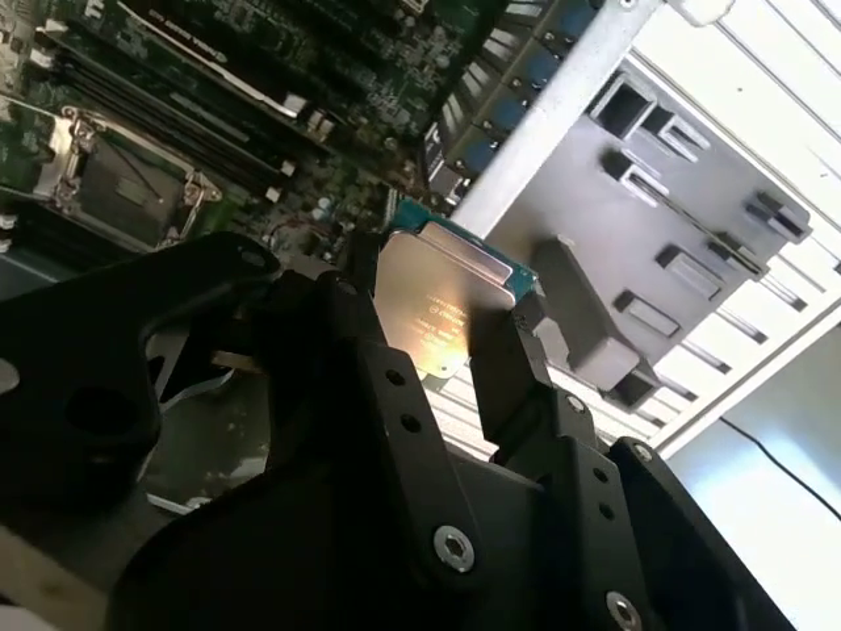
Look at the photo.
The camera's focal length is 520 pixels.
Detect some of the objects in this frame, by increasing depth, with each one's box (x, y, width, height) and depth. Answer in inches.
- green computer motherboard: [0, 0, 505, 259], 12.6 in
- white slotted rack: [431, 0, 410, 456], 13.4 in

